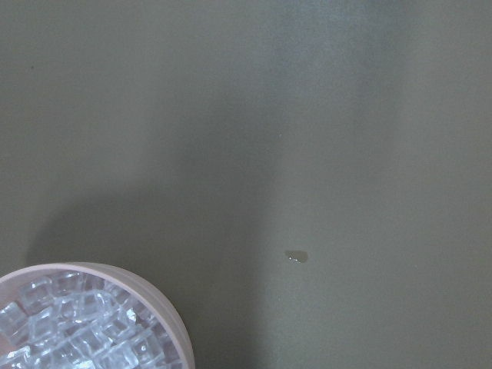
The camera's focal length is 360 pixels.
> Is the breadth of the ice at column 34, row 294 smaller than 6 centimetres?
yes
